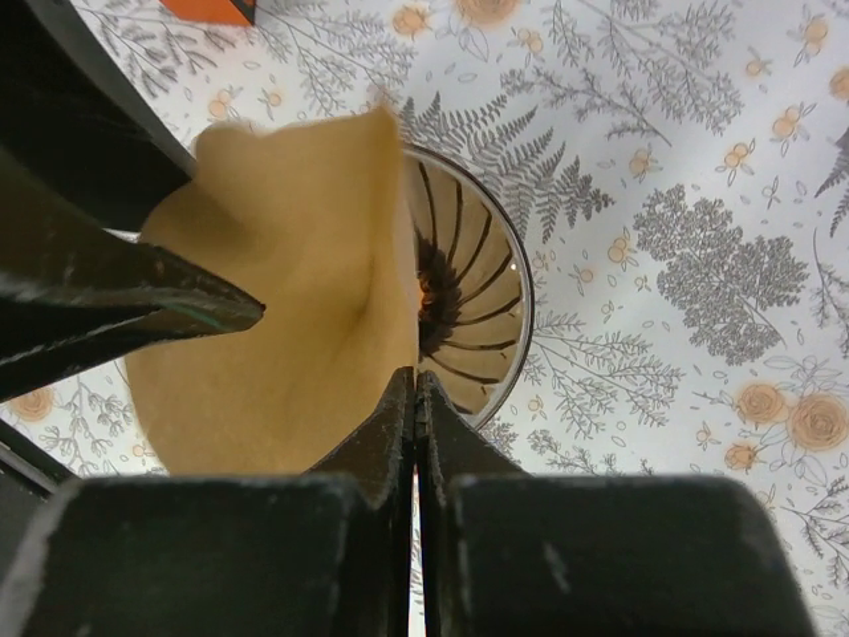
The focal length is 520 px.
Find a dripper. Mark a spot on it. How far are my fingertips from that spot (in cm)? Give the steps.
Where the fingertips would meet: pixel (414, 381), depth ≈ 14.9 cm
Dripper: pixel (478, 287), depth ≈ 18.4 cm
Ahead = object depth - fingertip depth = 18.4 - 14.9 = 3.5 cm
Right of the fingertips ≈ 2.2 cm
Down from the fingertips ≈ -2.9 cm
Total distance = √(ahead² + right² + down²) = √(3.5² + 2.2² + (-2.9)²) = 5.0 cm
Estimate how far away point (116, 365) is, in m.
0.393
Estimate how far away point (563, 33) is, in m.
0.342
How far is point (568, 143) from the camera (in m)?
0.348
